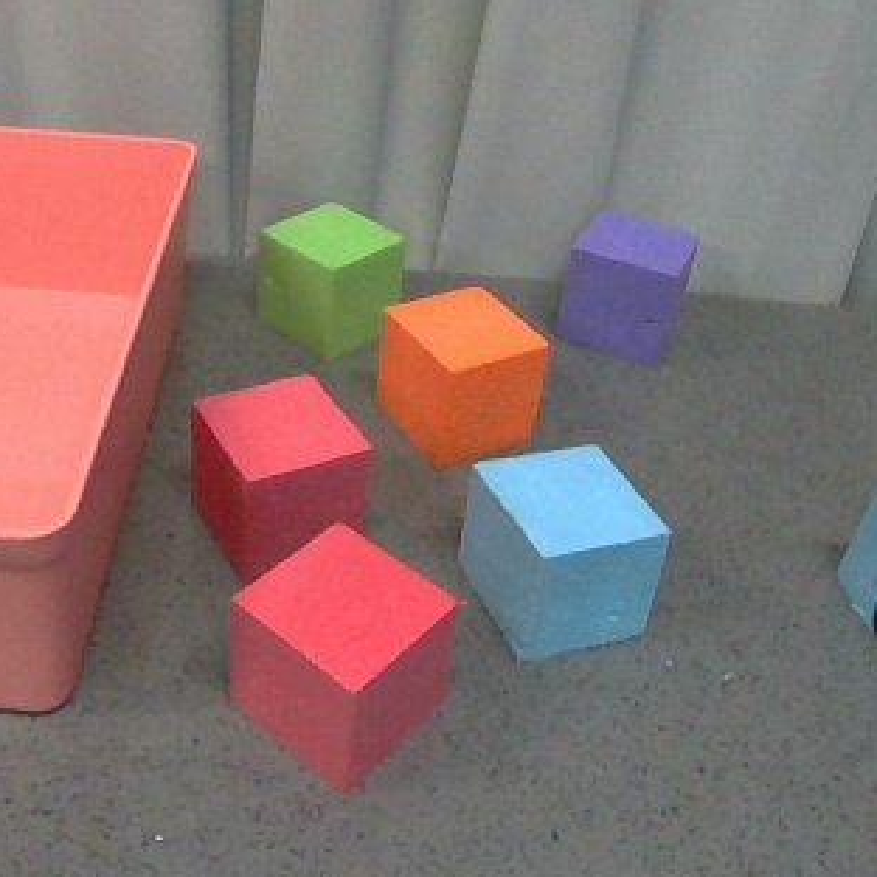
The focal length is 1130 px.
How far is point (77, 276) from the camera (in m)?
0.675
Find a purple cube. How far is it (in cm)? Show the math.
Location: (631, 265)
Edges: (604, 350), (643, 221)
Apparent size = √((643 − 604)² + (350 − 221)²) = 135 px
Real size ≈ 7.9 cm
Distance from the camera = focal length × real size ÷ apparent size = 1130 × 7.9 ÷ 135 = 66.1 cm
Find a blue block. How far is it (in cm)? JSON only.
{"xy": [563, 546], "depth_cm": 43.2}
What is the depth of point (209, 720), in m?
0.426
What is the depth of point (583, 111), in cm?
66.3
